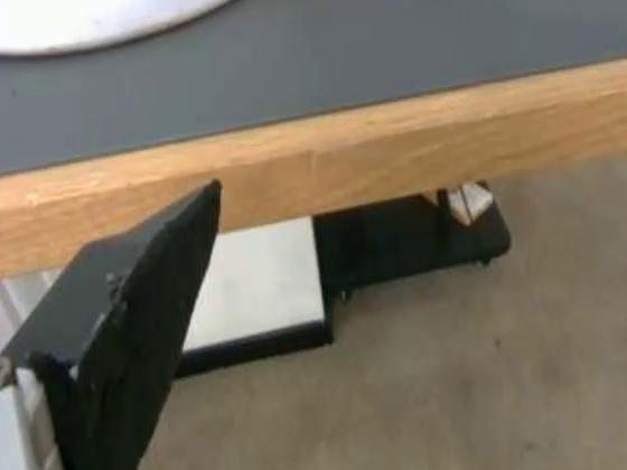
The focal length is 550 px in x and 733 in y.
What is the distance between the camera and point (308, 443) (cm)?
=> 102.1 cm
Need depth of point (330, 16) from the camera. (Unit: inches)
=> 10.4 in
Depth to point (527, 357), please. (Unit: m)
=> 1.042 m
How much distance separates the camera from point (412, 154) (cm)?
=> 20.4 cm
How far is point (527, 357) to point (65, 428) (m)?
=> 1.074 m
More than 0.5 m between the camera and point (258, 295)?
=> yes
